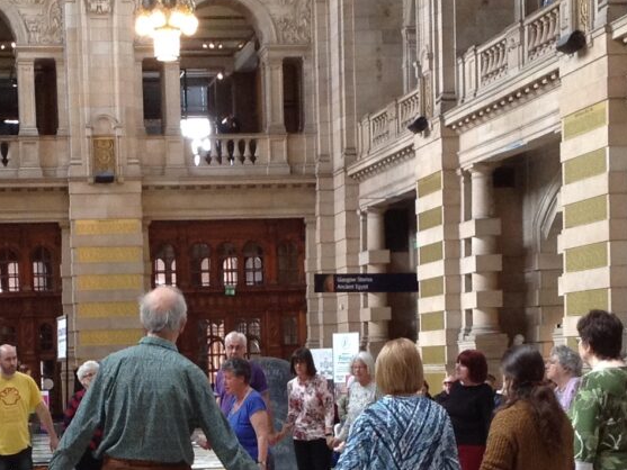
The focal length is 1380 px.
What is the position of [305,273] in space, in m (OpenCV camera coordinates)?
(-0.17, 0.82, 29.07)

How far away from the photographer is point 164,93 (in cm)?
2809

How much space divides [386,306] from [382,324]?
0.36m

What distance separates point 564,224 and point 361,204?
981 centimetres

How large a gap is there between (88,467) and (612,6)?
865cm

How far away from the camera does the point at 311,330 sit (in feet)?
94.3

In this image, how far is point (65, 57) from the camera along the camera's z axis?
27270mm

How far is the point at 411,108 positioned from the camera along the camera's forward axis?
2368 centimetres

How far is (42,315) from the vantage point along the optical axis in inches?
1100

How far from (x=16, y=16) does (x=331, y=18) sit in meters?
6.29

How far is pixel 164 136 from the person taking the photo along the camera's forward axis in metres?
28.1

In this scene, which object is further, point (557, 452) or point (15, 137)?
point (15, 137)

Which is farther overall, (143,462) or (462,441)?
(462,441)

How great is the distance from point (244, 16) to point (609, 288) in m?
14.3

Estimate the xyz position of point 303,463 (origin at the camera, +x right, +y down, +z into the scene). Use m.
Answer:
(-0.09, 2.01, 12.07)

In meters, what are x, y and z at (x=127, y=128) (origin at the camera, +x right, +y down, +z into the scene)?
(-3.69, -2.11, 27.38)

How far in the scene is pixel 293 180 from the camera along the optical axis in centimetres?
2858

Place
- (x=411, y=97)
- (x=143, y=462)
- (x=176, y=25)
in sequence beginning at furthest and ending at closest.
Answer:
(x=411, y=97) > (x=176, y=25) > (x=143, y=462)

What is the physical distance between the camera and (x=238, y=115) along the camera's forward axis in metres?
33.1

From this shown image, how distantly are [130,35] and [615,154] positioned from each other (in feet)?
43.4

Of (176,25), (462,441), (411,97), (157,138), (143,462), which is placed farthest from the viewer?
(157,138)

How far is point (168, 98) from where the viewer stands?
28.0 metres

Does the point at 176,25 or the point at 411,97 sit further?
the point at 411,97
